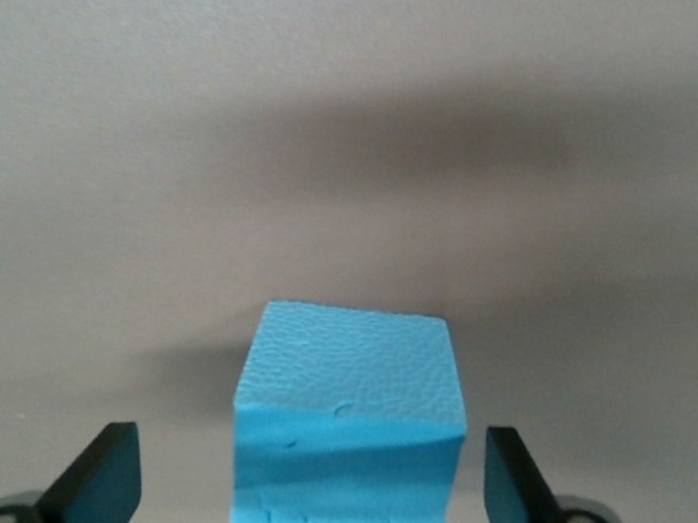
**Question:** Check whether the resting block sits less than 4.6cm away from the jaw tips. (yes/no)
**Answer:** Yes.

